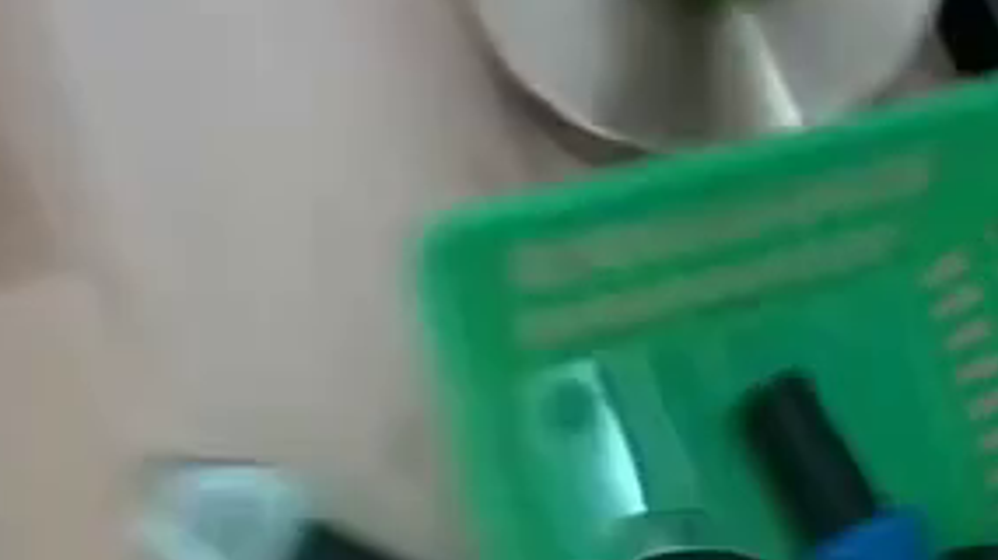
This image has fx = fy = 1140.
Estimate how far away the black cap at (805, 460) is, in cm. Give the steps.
Actual size ≈ 3.3 cm
Opposite edges: (761, 385), (846, 530)
Size in pixels = √((846 - 761)² + (530 - 385)²) = 168 px
Distance = focal length · actual size / size in pixels = 1140 · 3.3 / 168 = 22.4 cm
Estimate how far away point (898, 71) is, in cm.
24.8
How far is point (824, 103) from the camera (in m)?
0.227
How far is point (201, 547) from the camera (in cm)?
20.9
